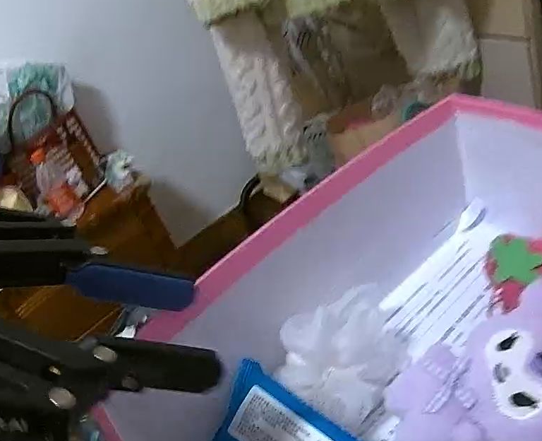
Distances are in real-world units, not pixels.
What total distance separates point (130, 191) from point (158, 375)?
0.977 meters

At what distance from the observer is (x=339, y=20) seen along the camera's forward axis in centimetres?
133.2

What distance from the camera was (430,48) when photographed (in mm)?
1116

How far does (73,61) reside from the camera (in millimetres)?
1296

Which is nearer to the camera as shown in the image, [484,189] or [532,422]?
[532,422]

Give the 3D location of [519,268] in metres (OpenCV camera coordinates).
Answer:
(0.144, 0.024, 0.283)

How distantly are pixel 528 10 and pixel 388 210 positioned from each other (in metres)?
0.930

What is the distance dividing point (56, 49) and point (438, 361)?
1313 millimetres

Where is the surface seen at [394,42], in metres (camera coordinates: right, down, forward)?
(0.290, -0.464, 1.265)

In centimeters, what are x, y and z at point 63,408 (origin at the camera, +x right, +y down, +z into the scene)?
(-6.1, 4.9, 13.5)

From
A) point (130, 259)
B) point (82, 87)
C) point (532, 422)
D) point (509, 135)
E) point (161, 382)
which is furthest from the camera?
point (82, 87)

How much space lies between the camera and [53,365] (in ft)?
0.484

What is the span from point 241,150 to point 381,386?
4.698 feet

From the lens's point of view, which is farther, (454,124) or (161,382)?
(454,124)

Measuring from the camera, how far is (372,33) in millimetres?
1286

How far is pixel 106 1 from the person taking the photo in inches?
50.82

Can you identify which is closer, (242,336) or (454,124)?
(242,336)

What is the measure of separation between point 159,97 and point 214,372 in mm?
1380

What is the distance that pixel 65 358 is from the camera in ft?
0.495

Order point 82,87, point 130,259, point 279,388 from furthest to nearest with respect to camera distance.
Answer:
point 82,87, point 130,259, point 279,388

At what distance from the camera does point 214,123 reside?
158.2cm

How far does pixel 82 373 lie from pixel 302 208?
0.523 ft

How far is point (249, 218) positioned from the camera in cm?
173.5
